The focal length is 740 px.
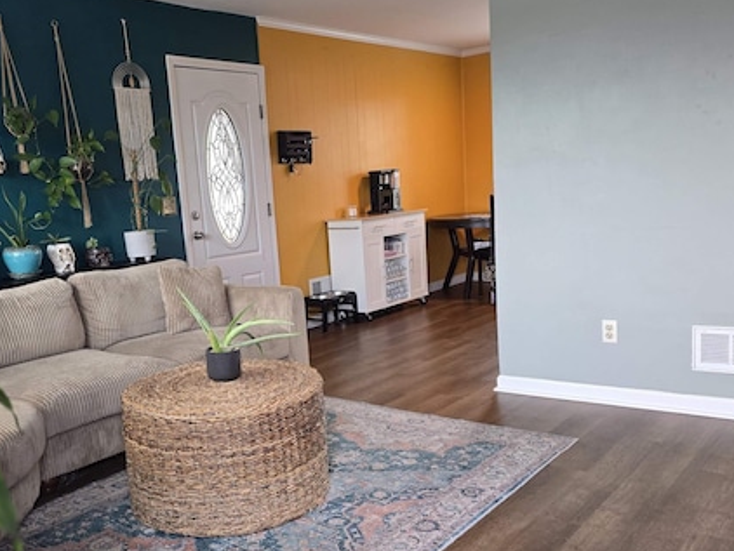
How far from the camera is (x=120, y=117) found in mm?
4543

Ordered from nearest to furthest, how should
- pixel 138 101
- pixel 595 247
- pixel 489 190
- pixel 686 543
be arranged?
pixel 686 543 → pixel 595 247 → pixel 138 101 → pixel 489 190

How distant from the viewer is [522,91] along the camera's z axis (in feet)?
12.4

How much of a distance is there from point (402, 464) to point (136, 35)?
326cm

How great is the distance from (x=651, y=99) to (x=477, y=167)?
15.8ft

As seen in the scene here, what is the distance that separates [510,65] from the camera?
3786 mm

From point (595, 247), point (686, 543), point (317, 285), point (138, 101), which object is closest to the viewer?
point (686, 543)

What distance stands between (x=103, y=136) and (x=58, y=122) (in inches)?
11.9

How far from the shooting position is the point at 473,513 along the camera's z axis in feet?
8.31

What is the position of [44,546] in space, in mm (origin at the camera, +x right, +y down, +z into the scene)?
(-1100, 925, 2387)

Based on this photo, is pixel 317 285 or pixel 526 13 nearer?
pixel 526 13

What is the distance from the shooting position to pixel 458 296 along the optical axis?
7302mm

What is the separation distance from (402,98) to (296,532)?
5447 mm

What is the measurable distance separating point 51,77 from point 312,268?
8.67 feet

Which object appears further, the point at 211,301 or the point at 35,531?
the point at 211,301

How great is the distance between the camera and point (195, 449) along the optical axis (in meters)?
2.34

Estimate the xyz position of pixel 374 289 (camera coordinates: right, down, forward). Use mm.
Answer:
(61, 124, 6291)

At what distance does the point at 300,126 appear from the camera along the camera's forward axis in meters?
6.00

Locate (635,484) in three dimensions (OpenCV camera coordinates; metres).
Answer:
(0.99, 0.77, 2.75)

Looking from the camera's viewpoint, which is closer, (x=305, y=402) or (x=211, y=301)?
(x=305, y=402)

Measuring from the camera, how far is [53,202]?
4020 mm

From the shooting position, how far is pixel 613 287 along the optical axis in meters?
3.64

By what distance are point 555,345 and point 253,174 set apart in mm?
2695
